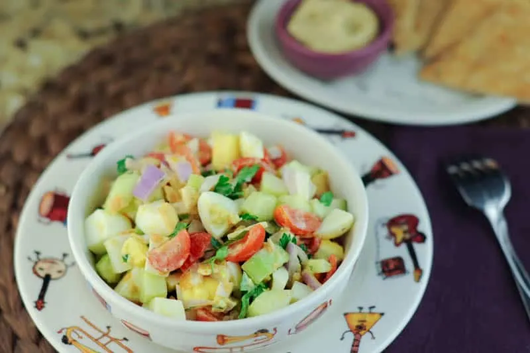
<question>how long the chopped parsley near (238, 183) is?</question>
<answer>Maybe 1.0 inches.</answer>
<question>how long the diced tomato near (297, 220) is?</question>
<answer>About 0.9 inches, I think.</answer>
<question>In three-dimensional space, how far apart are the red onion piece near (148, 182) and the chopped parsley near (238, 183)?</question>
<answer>Looks like 1.8 inches.</answer>
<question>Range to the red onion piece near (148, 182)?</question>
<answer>Around 19.4 inches.</answer>
